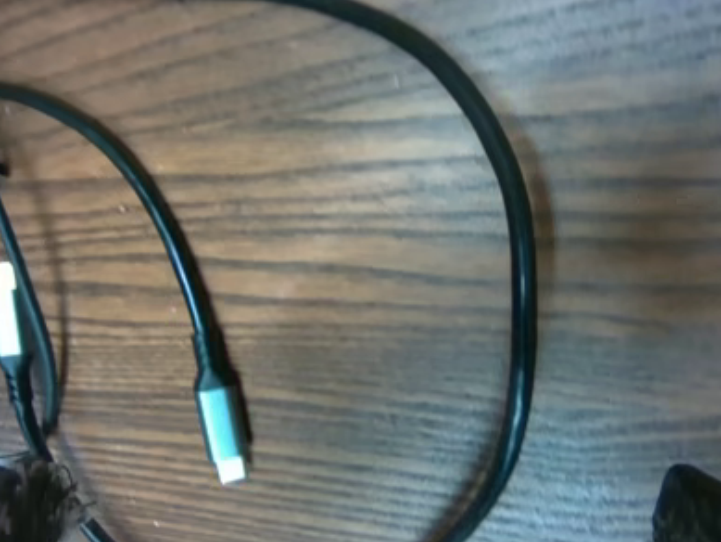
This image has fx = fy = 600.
the spot at (432, 403) z distance from camera: 15 cm
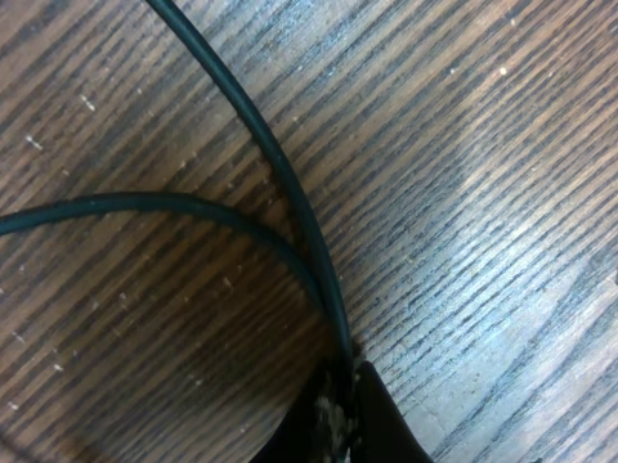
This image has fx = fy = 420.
the spot at (392, 21) z distance from camera: 8 cm
